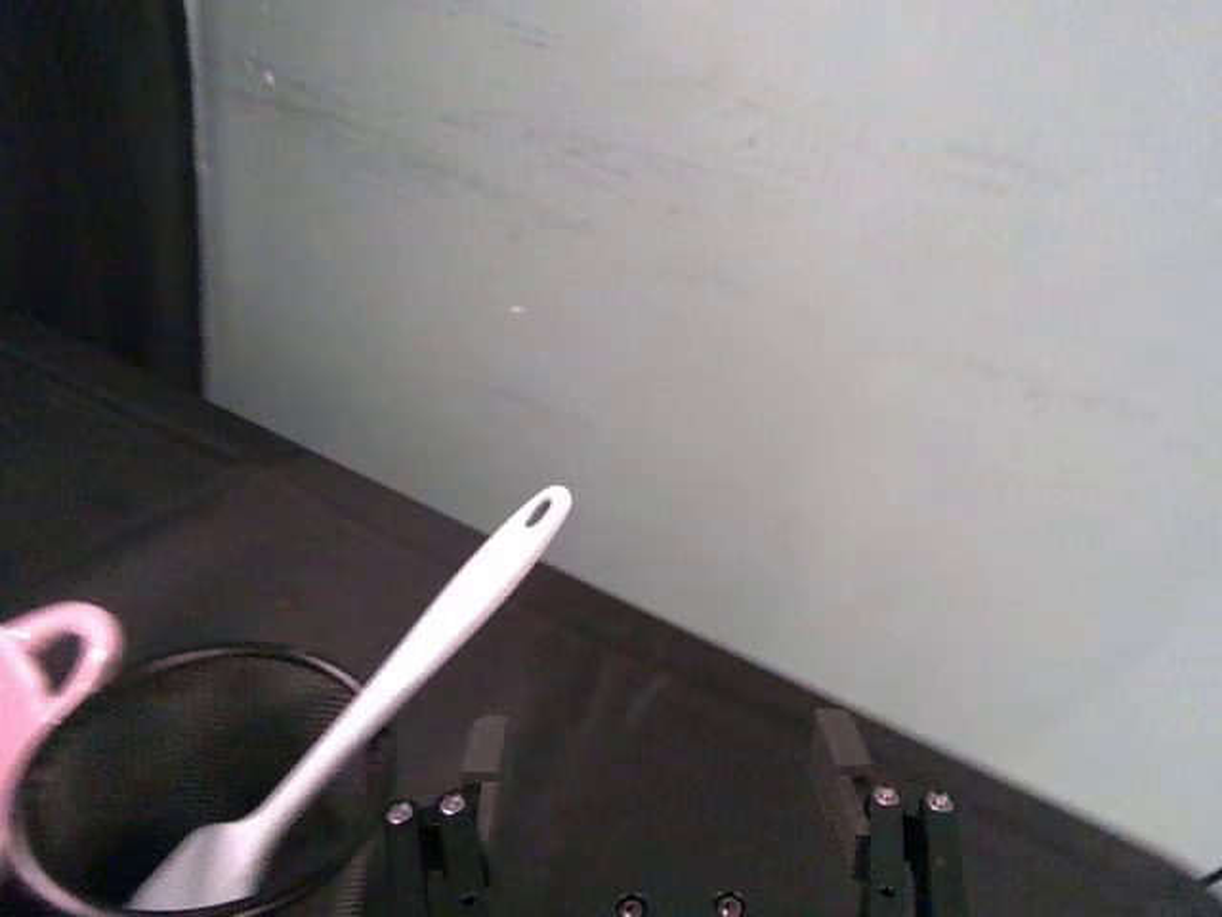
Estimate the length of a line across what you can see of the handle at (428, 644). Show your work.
Real size ≈ 12.7 cm
Edges: (265, 826), (566, 491)
Apparent size = √((566 - 265)² + (826 - 491)²) = 450 px
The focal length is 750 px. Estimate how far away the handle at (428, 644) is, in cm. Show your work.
Depth = focal length × real size / apparent size = 750 × 12.7 / 450 = 21.2 cm
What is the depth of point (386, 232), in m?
0.782
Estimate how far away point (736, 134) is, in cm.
62.3
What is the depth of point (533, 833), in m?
0.329
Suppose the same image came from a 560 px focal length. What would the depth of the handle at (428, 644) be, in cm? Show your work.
Depth = focal length × real size / apparent size = 560 × 12.7 / 450 = 15.8 cm
